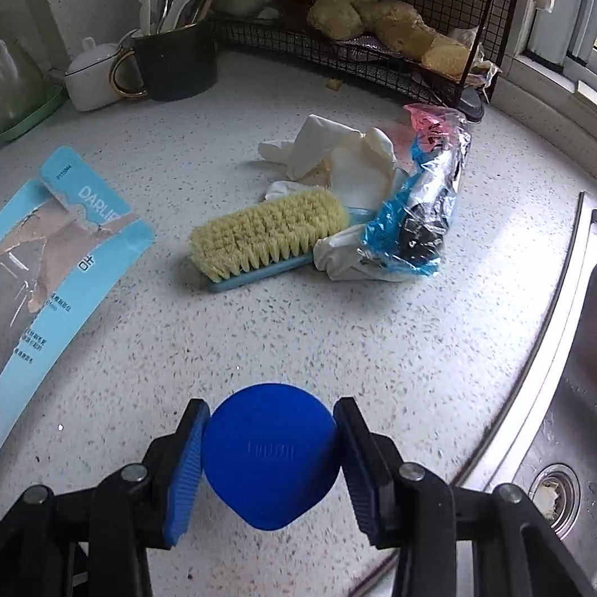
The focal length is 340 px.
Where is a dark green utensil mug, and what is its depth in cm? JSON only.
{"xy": [175, 61], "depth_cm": 26.7}
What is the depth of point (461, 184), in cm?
23.6
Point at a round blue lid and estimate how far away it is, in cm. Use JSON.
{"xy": [270, 461], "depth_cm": 9.9}
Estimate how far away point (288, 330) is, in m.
0.192
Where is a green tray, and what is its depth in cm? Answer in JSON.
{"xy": [32, 120], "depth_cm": 32.2}
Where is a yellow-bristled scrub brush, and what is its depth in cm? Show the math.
Position in the image: (270, 234)
Edge pixels: (194, 263), (348, 211)
Size in pixels = √((348 - 194)² + (263 - 211)²) = 163 px
Real size ≈ 9.4 cm
Depth = focal length · real size / size in pixels = 340 · 9.4 / 163 = 19.6 cm
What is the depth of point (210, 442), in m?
0.100
